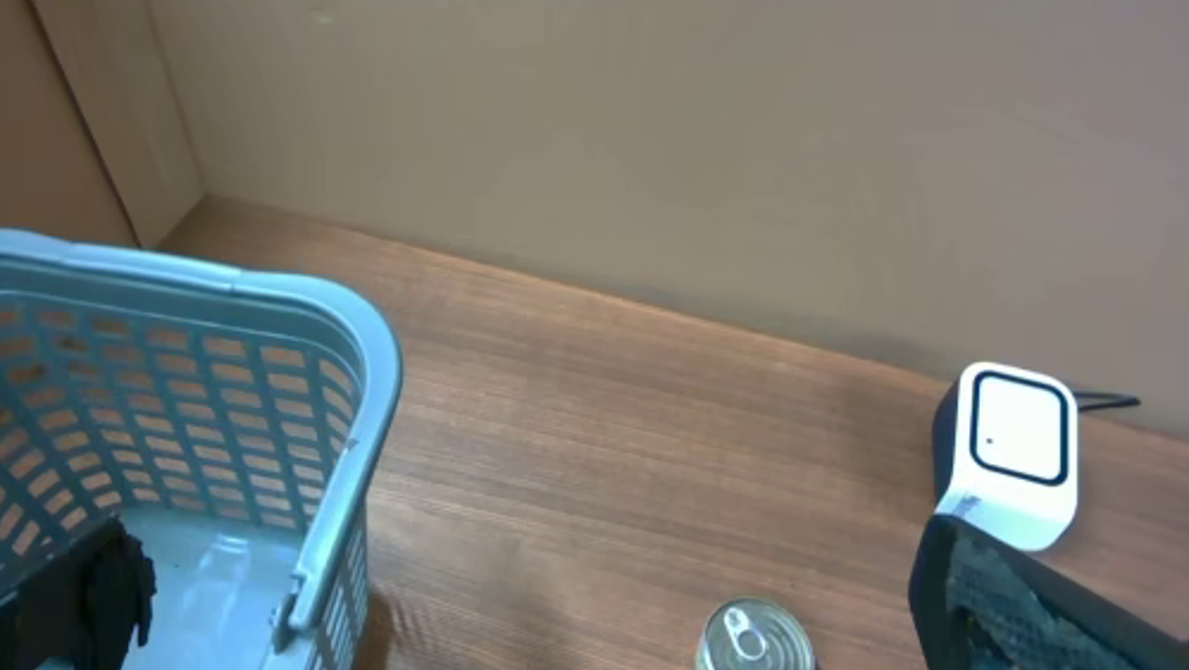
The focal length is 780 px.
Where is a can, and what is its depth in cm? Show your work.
Position in the image: (756, 656)
Endpoints: (696, 655), (813, 655)
Span in the image = 813 − 696 = 117 px
Real span ≈ 7.9 cm
Distance = focal length × real span / span in the image = 780 × 7.9 / 117 = 52.7 cm
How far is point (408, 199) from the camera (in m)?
0.81
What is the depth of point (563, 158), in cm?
71.3
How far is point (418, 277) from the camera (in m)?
0.81
